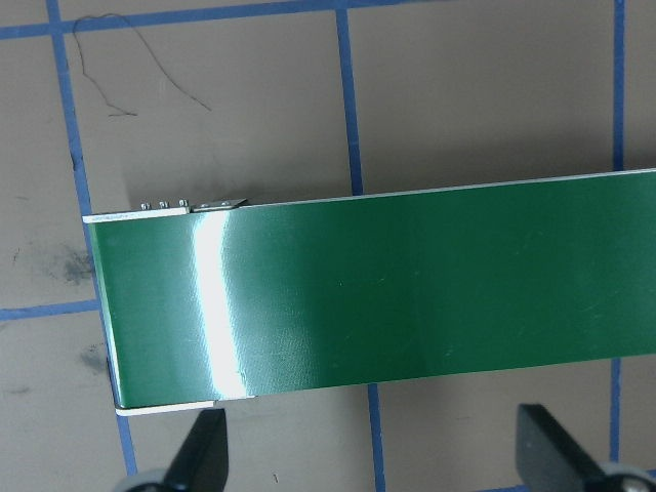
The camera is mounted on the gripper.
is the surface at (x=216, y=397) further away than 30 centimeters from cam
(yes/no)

yes

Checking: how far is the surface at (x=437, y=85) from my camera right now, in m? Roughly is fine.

0.42 meters

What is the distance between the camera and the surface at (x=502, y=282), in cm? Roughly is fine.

38 centimeters

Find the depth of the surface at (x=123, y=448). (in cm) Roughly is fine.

46 centimeters

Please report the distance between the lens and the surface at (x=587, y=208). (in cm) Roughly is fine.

37 centimeters

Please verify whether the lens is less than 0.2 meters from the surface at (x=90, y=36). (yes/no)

no

